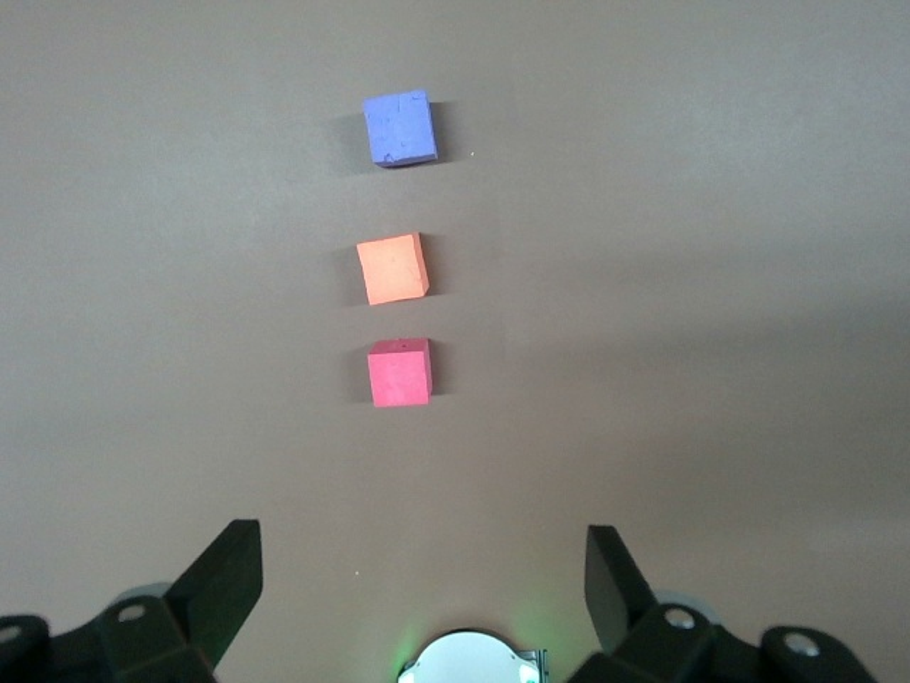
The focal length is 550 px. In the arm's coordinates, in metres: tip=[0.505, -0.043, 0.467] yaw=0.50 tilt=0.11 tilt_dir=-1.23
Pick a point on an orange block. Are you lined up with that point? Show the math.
Orange block: pixel (393, 263)
Spot straight below the gripper: (457, 319)
Error right in the image ≈ -0.062 m
Error up in the image ≈ 0.067 m
Image right, in the arm's axes = (cos(yaw), sin(yaw)) = (cos(0.50), sin(0.50)) = (0.878, 0.479)
Image up, in the arm's axes = (-sin(yaw), cos(yaw)) = (-0.479, 0.878)
Move = error right × image right + error up × image up = -0.062 × (0.878, 0.479) + 0.067 × (-0.479, 0.878) = (-0.087, 0.029) m
Goal = tip + move = (0.505, -0.043) + (-0.087, 0.029) = (0.418, -0.014) m
Length of the move = √((-0.087)² + 0.029²) = 0.092 m
Lined up (within 0.02 m)? 0.092 ≥ 0.02, so no
